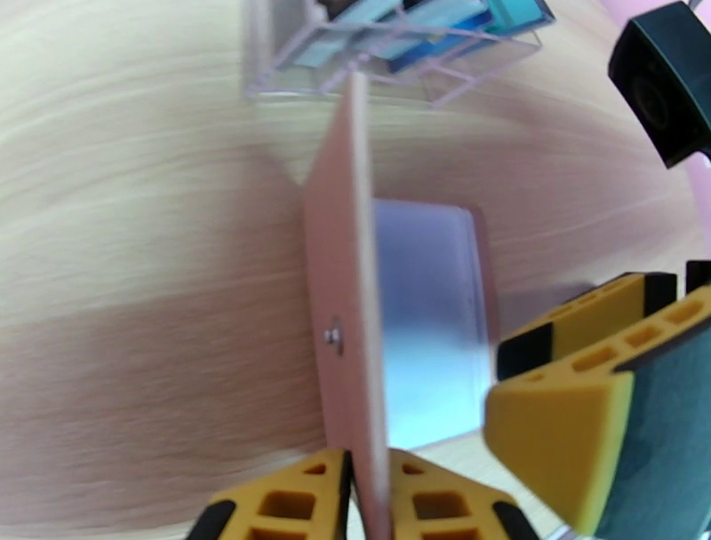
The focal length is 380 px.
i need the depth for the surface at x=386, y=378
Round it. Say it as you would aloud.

Fourteen centimetres

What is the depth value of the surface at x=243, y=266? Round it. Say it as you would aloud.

Thirteen centimetres

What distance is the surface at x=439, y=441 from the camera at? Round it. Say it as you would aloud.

Fifteen centimetres

